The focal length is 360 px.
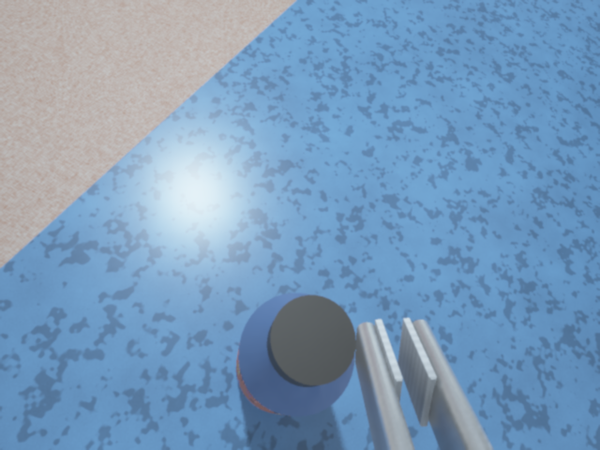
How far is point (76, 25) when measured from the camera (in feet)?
3.73

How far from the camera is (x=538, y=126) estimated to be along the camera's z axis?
35.5 cm

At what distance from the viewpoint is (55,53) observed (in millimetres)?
1072

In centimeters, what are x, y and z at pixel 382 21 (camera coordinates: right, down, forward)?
(9.0, -22.0, 38.8)

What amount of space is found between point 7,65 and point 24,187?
16.78 inches

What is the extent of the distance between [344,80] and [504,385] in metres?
0.28

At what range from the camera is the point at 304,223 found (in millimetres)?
260

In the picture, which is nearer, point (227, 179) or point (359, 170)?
point (227, 179)

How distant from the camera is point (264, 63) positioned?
1.072 feet

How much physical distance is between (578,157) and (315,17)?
0.29 metres

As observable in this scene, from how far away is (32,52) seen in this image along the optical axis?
106.0 centimetres

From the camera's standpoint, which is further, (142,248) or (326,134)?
(326,134)

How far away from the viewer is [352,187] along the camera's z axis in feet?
0.93

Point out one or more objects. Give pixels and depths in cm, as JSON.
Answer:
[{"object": "bottle", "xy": [296, 354], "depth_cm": 12.0}]

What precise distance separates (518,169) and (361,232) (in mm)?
172

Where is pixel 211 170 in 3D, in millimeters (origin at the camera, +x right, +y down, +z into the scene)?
(-66, -41, 267)

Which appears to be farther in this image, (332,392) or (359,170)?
(359,170)

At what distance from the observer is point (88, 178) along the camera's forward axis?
35.94 inches
